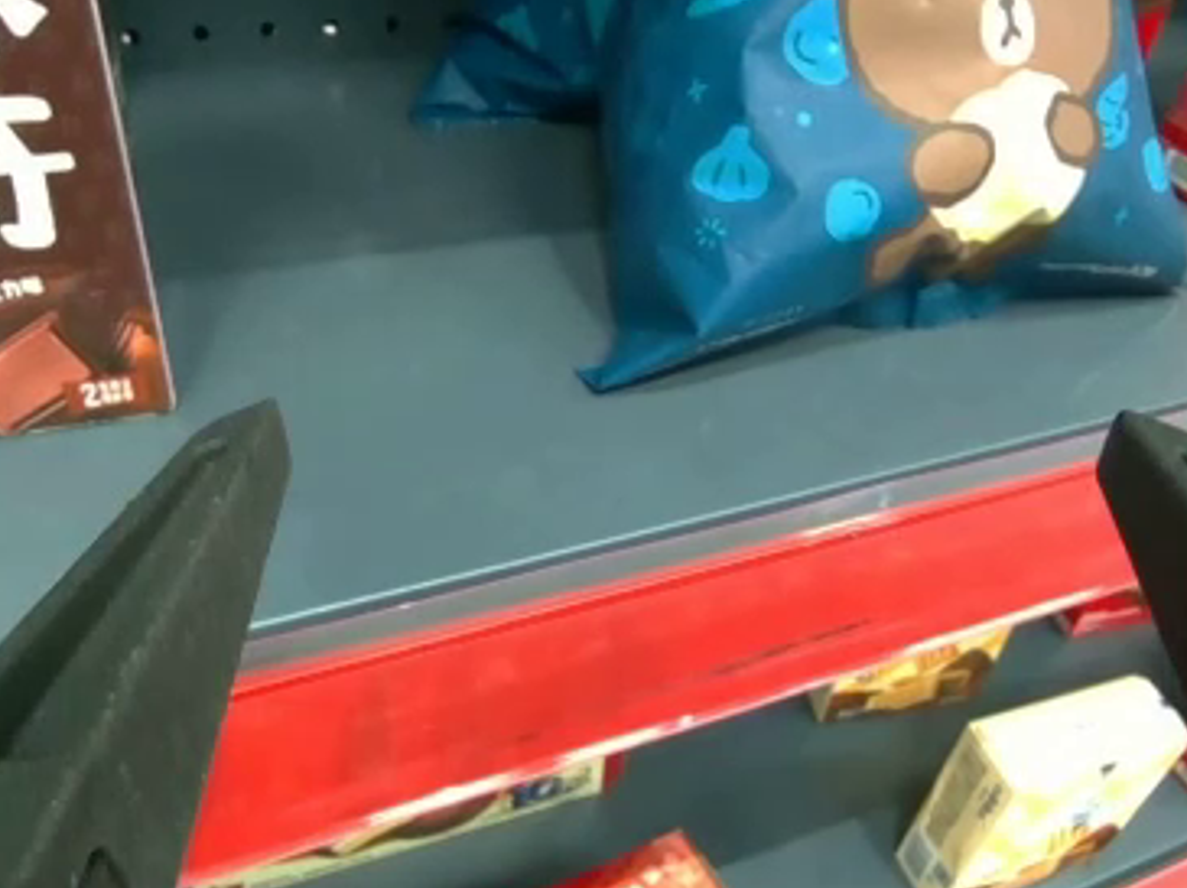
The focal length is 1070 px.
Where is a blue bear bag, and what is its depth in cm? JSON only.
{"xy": [895, 115], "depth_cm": 26.0}
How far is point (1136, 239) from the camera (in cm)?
30.9
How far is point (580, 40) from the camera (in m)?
0.374
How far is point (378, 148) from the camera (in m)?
0.379
